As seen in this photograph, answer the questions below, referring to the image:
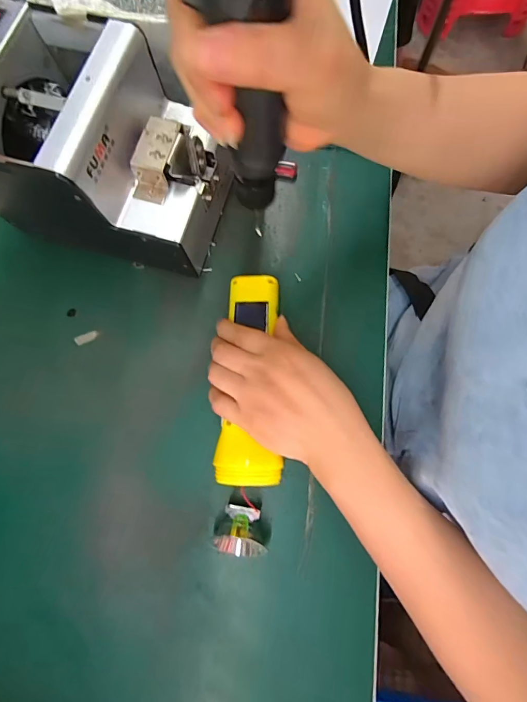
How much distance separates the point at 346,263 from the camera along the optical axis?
14.52 inches

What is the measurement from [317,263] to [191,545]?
26.7cm

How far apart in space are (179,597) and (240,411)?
0.506ft

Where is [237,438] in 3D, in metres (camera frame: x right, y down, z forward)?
(-0.020, 0.059, 0.289)

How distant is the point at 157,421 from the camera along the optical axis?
329 millimetres

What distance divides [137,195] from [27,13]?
0.14 m

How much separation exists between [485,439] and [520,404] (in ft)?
0.08

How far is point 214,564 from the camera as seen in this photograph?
321mm

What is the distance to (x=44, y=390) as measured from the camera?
1.083ft

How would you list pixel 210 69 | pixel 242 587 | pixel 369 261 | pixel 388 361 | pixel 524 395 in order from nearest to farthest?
pixel 210 69, pixel 524 395, pixel 242 587, pixel 369 261, pixel 388 361

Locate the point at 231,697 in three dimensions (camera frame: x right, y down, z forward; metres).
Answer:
(-0.023, 0.239, 0.308)

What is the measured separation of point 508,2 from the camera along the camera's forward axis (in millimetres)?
1107

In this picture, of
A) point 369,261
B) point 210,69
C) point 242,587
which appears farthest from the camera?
point 369,261

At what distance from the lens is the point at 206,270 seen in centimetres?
35.3

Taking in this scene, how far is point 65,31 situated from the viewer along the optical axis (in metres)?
0.24

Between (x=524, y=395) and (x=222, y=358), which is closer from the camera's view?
(x=524, y=395)

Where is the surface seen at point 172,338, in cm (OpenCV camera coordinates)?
(-8.5, -1.7, 35.1)

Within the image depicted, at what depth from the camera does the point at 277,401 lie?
0.27 metres

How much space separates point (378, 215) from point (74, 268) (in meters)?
0.30

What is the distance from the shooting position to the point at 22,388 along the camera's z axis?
0.33 m

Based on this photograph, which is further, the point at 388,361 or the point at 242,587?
the point at 388,361

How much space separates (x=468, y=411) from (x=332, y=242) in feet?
0.70

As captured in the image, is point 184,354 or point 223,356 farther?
point 184,354
